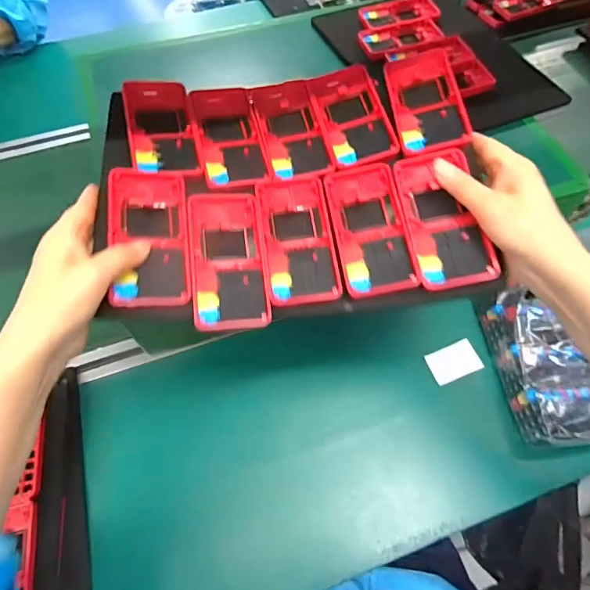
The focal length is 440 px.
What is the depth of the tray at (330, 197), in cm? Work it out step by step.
Opposite edges: (99, 205), (477, 167)
True size: about 34.9 cm
Apparent size = sqrt((477 - 99)^2 + (205 - 167)^2) = 380 px
Depth = focal length * true size / apparent size = 440 * 34.9 / 380 = 40.4 cm
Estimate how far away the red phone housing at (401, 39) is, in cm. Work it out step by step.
Opposite edges: (360, 47), (443, 33)
True size: about 13.1 cm
Apparent size = sqrt((443 - 360)^2 + (47 - 33)^2) = 84 px
Depth = focal length * true size / apparent size = 440 * 13.1 / 84 = 68.6 cm
